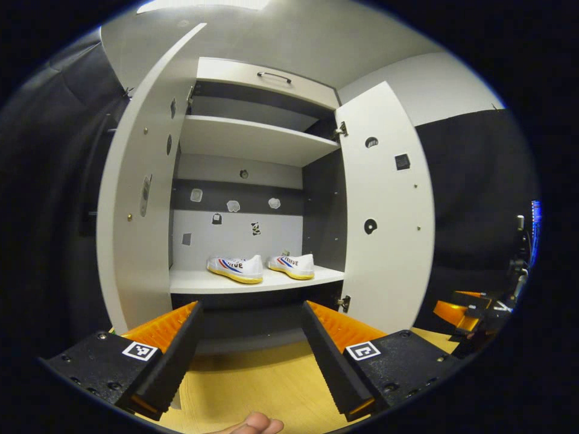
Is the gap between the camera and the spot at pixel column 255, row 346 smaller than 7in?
No.
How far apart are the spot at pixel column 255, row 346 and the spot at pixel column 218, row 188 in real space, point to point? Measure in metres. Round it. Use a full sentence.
A string stretched from the spot at pixel column 255, row 346 to the spot at pixel column 218, row 188 would measure 0.56m.
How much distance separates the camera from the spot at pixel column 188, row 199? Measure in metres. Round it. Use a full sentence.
Measured from the camera, the spot at pixel column 188, row 199 is 0.57m away.
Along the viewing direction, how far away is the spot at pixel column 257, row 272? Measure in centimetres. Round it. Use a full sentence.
The z-distance from the camera to the spot at pixel column 257, row 272 is 41cm.
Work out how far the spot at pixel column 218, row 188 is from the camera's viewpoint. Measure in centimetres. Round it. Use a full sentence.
The distance between the lens and the spot at pixel column 218, row 188 is 62cm.
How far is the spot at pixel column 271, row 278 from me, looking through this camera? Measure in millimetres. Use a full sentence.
The spot at pixel column 271, row 278 is at a depth of 466mm.
